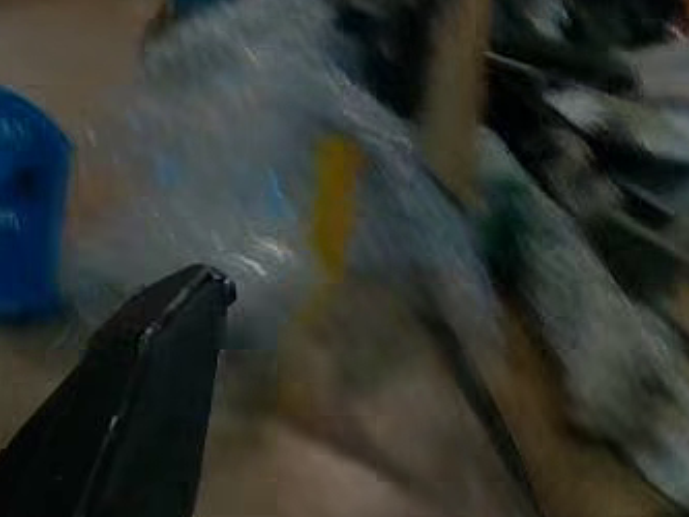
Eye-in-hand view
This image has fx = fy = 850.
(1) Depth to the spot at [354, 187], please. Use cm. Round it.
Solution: around 30 centimeters
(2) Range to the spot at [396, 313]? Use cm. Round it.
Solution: around 29 centimeters
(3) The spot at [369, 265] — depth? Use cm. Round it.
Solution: around 29 centimeters
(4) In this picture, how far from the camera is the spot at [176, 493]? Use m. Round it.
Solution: around 0.09 meters
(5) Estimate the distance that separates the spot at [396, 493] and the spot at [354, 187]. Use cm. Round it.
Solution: around 11 centimeters
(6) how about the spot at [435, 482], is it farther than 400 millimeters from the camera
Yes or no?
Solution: no
